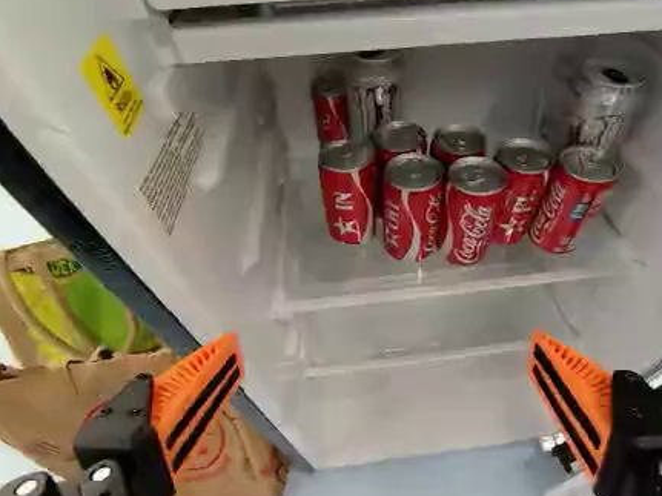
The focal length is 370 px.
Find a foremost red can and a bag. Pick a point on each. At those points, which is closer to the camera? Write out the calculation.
Foremost red can: at (584, 174), depth ≈ 33.4 cm
Bag: at (54, 315), depth ≈ 64.4 cm
Depths: 33.4 < 64.4
Closer: foremost red can
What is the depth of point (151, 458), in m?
0.11
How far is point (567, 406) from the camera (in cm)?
14.3
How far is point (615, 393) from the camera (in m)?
0.13
